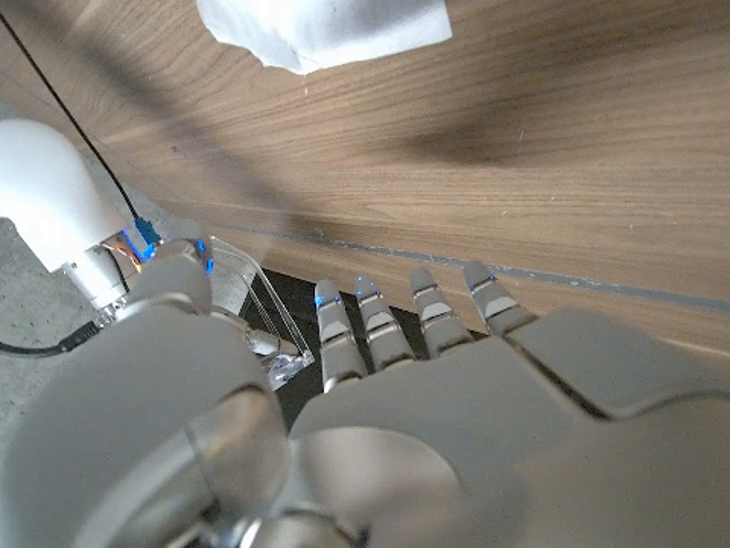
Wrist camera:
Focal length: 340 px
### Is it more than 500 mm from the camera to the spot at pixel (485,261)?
no

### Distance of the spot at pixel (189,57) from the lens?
285 mm

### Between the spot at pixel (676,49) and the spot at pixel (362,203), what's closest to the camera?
the spot at pixel (676,49)

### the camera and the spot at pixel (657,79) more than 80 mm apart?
yes

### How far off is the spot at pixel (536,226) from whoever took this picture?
285 mm

